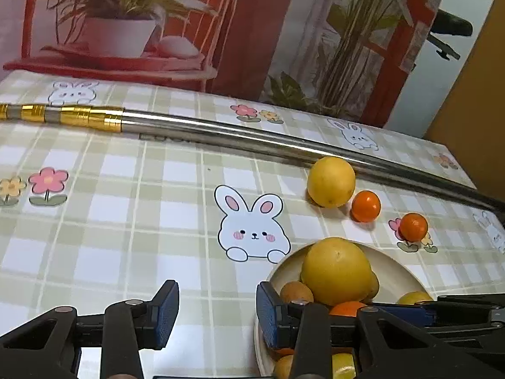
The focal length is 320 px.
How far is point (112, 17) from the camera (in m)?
0.510
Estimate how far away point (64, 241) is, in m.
0.248
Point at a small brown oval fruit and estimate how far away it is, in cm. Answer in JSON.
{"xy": [294, 290], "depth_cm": 23.2}
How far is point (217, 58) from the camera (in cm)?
62.4
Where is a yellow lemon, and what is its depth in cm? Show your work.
Pixel: (332, 176)
Opposite edges: (331, 156), (331, 207)
Apparent size = 207 - 156 = 51 px
True size ≈ 5.5 cm
Depth = focal length · true size / apparent size = 320 · 5.5 / 51 = 34.5 cm
